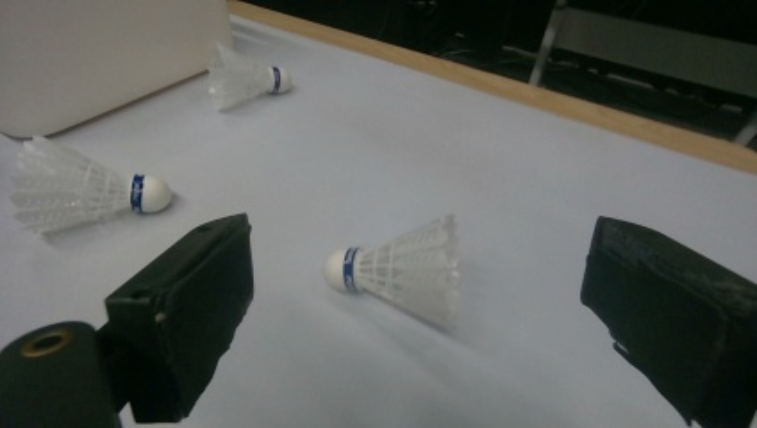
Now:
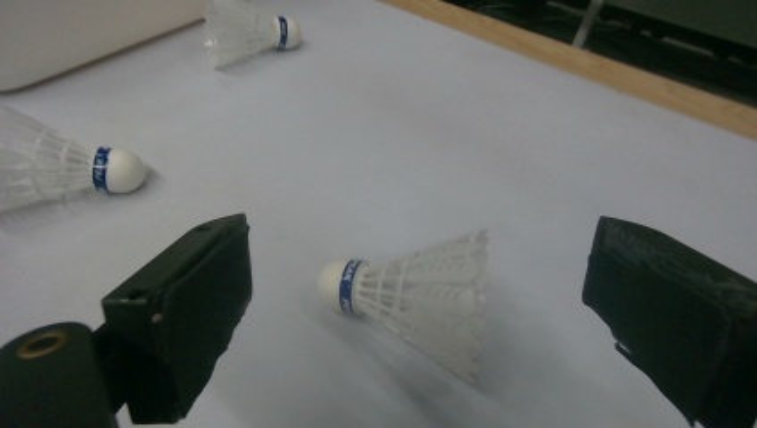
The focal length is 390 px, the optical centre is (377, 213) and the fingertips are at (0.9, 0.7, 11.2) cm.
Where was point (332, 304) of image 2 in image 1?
[338, 284]
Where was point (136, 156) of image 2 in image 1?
[164, 181]
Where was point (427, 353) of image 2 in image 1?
[416, 313]
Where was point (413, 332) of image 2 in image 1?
[402, 293]
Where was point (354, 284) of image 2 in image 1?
[354, 265]
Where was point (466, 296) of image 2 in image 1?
[441, 257]
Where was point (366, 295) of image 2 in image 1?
[365, 271]
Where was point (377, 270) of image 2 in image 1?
[372, 251]
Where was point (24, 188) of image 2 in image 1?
[75, 208]
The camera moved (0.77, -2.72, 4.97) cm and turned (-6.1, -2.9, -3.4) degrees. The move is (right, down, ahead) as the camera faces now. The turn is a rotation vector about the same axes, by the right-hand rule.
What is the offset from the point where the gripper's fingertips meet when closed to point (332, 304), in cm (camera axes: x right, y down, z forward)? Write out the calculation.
Same point in image 1: (338, 284)
Lens distortion: small
With the camera's turn undone = (338, 284) rotated by (6.1, 2.9, 3.4) degrees = (355, 240)
Shift in y = 240 - 304 = -64 px
Pixels from centre = 240 - 213 = 27 px
Depth = (focal length × move down - pixels from centre × move ahead) / shift = (390 × (-2.72) - 27 × 4.97) / (-64) = (-1060.8 - 134.19) / (-64) = -1194.99 / (-64) = 18.7 cm
Right of the camera = (x - centre x) × depth / focal length = (332 - 377) × 18.7 / 390 = -2.2 cm
Down from the camera = (y - centre y) × depth / focal length = (304 - 213) × 18.7 / 390 = 4.4 cm
From the fingertips = (right, down, depth) - fingertips = (-2.2, 4.4, 18.7) - (0.9, 0.7, 11.2) = (-3.1, 3.7, 7.5) cm
If I closed now, would that point be between the fingertips? no
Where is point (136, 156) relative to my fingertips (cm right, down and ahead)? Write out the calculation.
Same point in image 1: (164, 181)
Lens distortion: small
With the camera's turn undone = (164, 181) rotated by (6.1, 2.9, 3.4) degrees = (189, 128)
Shift in x = 189 - 136 = 53 px
Pixels from centre = 189 - 377 = -188 px
Depth = (focal length × move right - pixels from centre × move ahead) / shift = (390 × 0.77 - (-188) × 4.97) / 53 = (300.3 - (-934.36)) / 53 = 1234.66 / 53 = 23.3 cm
Right of the camera ≈ -14.6 cm
Down from the camera ≈ -3.4 cm
From the fingertips = (right, down, depth) - fingertips = (-14.6, -3.4, 23.3) - (0.9, 0.7, 11.2) = (-15.5, -4.1, 12.1) cm
If I closed now, would that point be between the fingertips? no
